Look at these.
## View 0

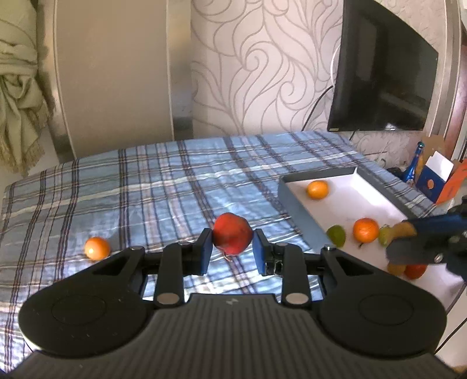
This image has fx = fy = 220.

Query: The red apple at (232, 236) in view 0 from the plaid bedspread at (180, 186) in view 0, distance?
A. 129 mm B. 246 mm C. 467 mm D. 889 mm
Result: B. 246 mm
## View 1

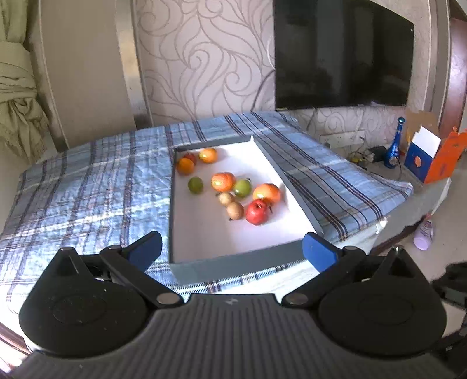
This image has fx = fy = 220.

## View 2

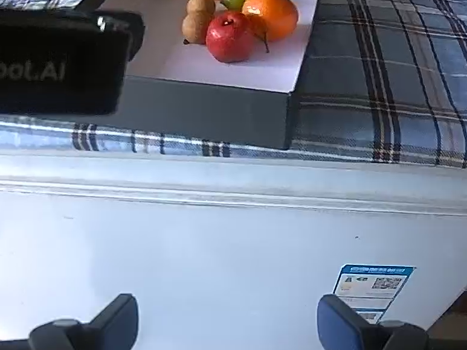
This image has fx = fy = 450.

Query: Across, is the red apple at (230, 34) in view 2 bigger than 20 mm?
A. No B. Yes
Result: B. Yes
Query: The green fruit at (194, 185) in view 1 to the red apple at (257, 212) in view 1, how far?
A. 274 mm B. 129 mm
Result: B. 129 mm
